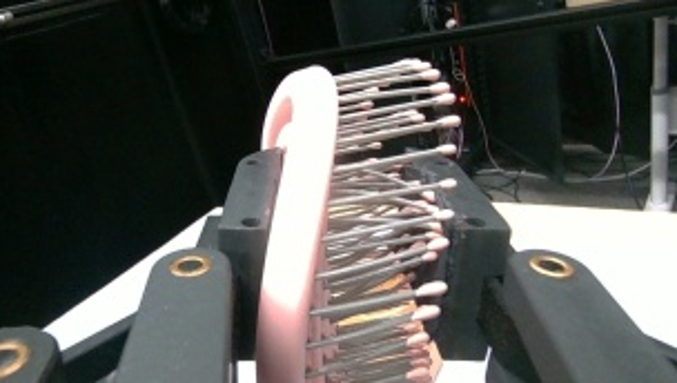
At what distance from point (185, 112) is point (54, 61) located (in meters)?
0.399

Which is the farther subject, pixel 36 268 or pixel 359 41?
pixel 359 41

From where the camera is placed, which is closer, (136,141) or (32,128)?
(32,128)

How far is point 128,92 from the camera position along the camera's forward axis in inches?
50.29

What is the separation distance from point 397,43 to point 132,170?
0.788 m

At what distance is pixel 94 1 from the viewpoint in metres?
1.097

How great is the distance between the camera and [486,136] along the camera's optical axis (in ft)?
6.782

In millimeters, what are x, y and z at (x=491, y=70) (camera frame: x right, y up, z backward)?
(592, 476, -1923)

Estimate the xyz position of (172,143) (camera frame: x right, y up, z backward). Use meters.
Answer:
(-0.495, 0.143, -1.406)

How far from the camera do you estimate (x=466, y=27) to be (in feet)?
3.620

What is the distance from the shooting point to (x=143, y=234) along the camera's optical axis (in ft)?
4.437

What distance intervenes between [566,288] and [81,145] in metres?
1.322

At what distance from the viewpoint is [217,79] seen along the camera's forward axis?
151.4cm

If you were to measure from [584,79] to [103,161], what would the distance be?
151.6 cm

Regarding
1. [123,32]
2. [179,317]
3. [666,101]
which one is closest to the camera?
[179,317]

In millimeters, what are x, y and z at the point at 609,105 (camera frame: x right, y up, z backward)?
(866, 277, -1607)

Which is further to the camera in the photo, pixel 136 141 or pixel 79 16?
pixel 136 141

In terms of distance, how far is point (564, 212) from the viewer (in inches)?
19.66

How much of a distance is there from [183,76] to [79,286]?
2.158 feet

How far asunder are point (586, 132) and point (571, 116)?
0.075 meters

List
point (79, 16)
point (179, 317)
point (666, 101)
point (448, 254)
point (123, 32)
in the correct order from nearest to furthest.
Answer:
point (179, 317) < point (448, 254) < point (79, 16) < point (123, 32) < point (666, 101)

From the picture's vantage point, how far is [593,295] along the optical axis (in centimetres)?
7.0

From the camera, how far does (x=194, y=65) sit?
144.4 cm
